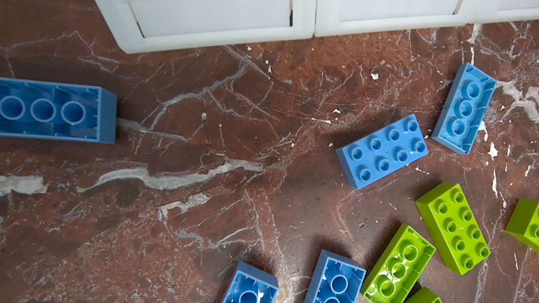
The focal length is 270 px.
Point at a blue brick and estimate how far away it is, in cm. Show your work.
Position in the image: (29, 109)
Edge pixels: (43, 138), (48, 82)
Apparent span = √((48 - 43)² + (138 - 82)²) = 56 px
True span ≈ 3.3 cm
Distance from the camera = focal length · true span / apparent span = 270 · 3.3 / 56 = 15.9 cm
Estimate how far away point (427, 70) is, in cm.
22.9
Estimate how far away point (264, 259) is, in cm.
20.8
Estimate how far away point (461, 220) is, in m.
0.216
